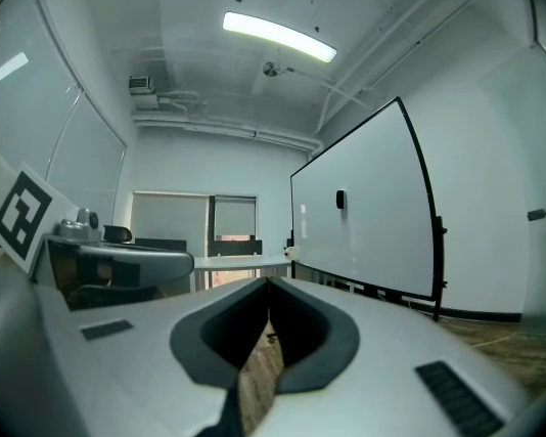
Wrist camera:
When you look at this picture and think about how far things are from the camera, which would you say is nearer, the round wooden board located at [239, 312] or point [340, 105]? This photo doesn't show any round wooden board.
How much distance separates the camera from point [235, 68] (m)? About 1.64 m
